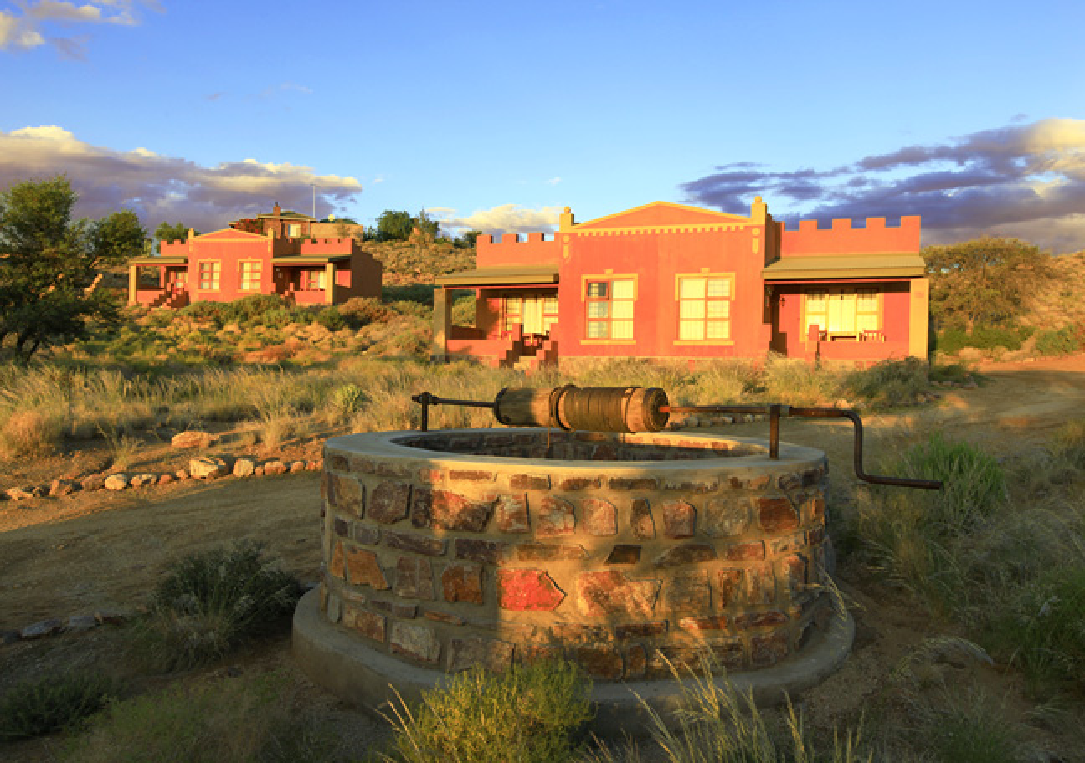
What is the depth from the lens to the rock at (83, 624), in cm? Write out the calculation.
Edge pixels: (64, 624), (98, 621)
Physical size parallel to the image plane ≈ 23.1 cm
Size in pixels = sqrt((98 - 64)^2 + (624 - 621)^2) = 34 px
Focal length ≈ 710 px
Distance from the camera = focal length * physical size / size in pixels = 710 * 23.1 / 34 = 482.4 cm
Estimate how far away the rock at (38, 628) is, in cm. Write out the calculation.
Edge pixels: (19, 634), (62, 624)
Physical size parallel to the image plane ≈ 30.0 cm
Size in pixels = sqrt((62 - 19)^2 + (634 - 624)^2) = 44 px
Distance from the camera = focal length * physical size / size in pixels = 710 * 30.0 / 44 = 484.1 cm
